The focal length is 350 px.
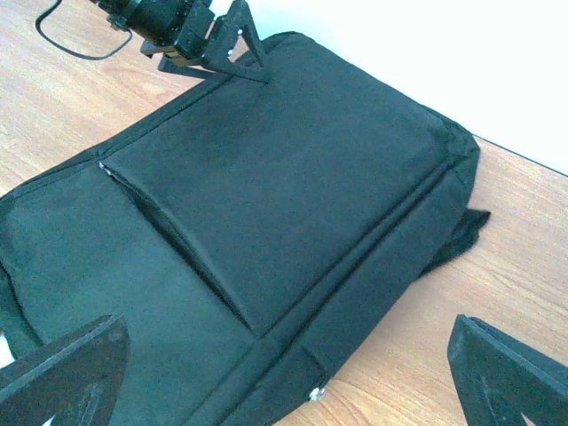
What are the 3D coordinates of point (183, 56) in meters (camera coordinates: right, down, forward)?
(-0.092, -0.142, 0.314)

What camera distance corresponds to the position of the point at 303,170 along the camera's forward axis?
0.34m

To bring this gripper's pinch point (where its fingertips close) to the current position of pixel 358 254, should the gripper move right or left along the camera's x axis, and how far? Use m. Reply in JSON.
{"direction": "right", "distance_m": 0.063}

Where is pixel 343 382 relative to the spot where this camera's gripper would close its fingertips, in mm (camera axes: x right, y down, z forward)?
(50, 114, 204)

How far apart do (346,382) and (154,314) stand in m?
0.17

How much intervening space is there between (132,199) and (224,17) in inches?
7.36

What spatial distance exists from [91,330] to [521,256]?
428 millimetres

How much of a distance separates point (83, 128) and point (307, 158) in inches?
12.18

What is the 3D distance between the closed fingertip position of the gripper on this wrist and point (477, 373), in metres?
0.05

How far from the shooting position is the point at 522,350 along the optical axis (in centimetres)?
7.1

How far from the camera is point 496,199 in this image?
420 mm

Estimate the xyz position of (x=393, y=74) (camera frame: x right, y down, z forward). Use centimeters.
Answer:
(16.3, -20.6, 51.8)

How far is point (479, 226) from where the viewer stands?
1.292 ft

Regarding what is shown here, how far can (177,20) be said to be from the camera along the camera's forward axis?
315 mm

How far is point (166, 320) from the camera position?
0.870 ft

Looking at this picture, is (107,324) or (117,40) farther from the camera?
(117,40)

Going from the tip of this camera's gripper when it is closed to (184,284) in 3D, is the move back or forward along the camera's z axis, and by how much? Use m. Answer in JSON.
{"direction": "forward", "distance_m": 0.185}

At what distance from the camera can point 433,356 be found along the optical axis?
1.036 ft

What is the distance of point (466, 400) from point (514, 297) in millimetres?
328

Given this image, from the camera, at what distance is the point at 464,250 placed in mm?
376

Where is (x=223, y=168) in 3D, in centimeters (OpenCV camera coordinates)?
(-6.0, -4.3, 34.0)

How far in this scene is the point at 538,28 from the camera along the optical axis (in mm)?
380

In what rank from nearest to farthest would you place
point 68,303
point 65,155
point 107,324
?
point 107,324
point 68,303
point 65,155

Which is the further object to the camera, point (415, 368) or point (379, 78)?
point (379, 78)

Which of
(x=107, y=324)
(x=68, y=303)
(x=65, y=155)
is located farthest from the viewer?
(x=65, y=155)

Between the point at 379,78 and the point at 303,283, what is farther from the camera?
the point at 379,78

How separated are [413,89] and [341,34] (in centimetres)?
13.6
